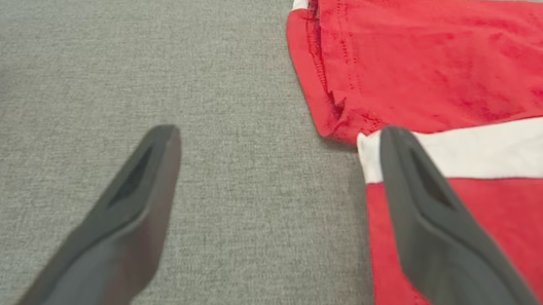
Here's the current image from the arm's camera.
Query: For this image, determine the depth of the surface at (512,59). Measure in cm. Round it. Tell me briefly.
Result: The depth is 26 centimetres.
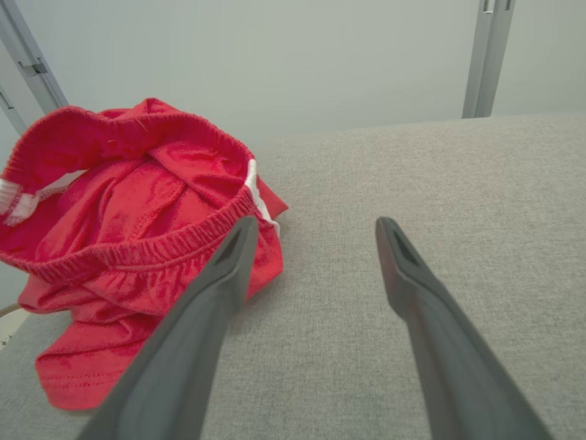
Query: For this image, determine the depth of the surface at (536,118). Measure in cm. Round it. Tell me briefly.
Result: The depth is 38 centimetres.
